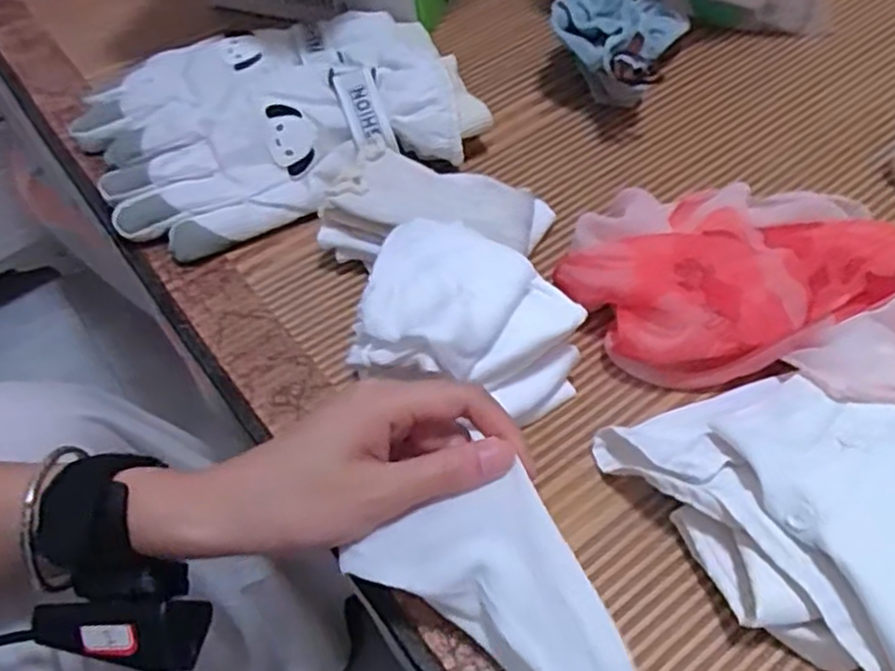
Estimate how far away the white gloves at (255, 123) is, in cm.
54.1
